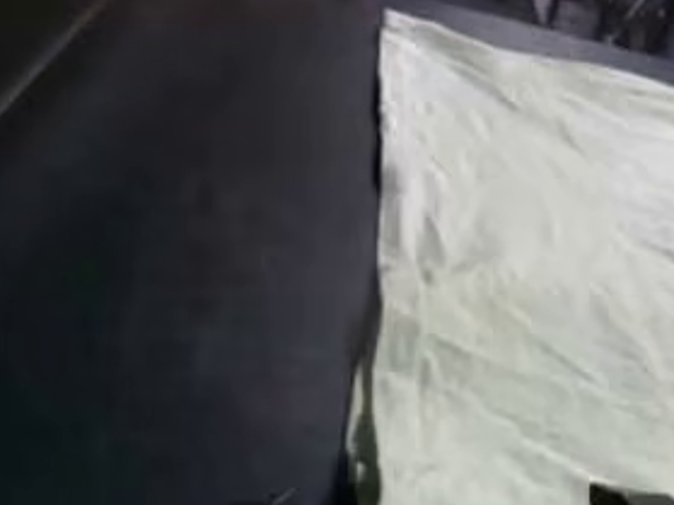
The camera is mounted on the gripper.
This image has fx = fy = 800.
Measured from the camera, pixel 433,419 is twenty-seven centimetres away.
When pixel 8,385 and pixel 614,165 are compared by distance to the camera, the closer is pixel 8,385.
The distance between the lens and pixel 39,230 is thirty-one centimetres.
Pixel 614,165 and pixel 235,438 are thirty centimetres apart.
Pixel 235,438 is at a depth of twenty-five centimetres.
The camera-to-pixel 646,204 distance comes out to forty-three centimetres.
